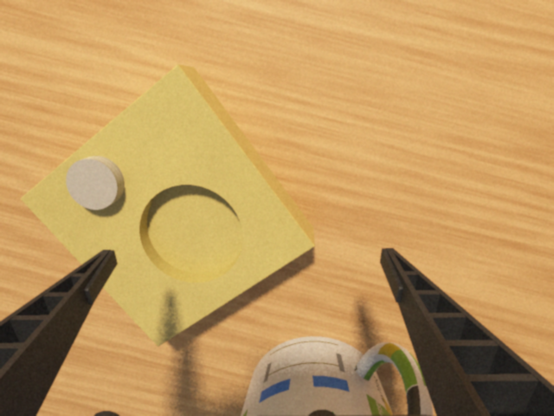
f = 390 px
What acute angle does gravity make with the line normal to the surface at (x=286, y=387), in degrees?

approximately 86°

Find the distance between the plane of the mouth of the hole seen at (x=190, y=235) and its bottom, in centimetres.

approximately 1 centimetre

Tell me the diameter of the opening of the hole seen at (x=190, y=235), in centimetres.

approximately 5 centimetres

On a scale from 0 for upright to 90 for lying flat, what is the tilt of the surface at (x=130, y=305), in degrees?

approximately 90°

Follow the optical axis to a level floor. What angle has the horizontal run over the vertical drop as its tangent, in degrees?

approximately 18°

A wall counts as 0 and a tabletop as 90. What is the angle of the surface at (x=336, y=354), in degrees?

approximately 5°

